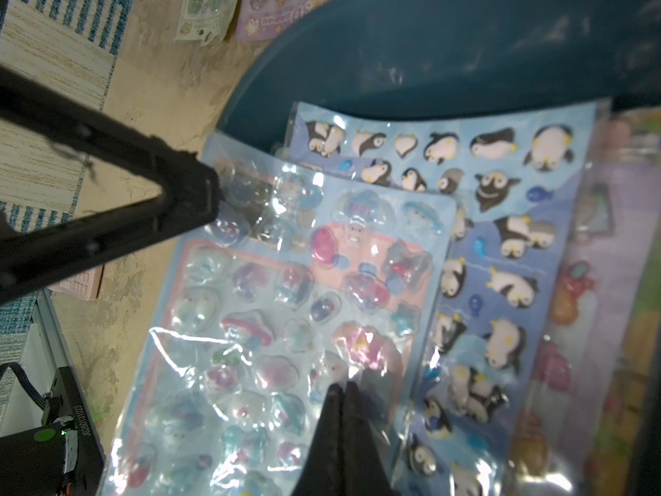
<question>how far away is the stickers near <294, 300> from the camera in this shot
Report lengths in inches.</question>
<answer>4.3 inches</answer>
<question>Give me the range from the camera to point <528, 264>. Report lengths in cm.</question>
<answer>7.5 centimeters</answer>
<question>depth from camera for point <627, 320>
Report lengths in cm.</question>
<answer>6.4 centimeters</answer>
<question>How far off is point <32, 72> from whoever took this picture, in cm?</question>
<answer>40.2 centimeters</answer>
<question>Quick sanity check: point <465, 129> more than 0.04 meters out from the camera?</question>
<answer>Yes</answer>
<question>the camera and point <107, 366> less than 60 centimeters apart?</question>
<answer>Yes</answer>
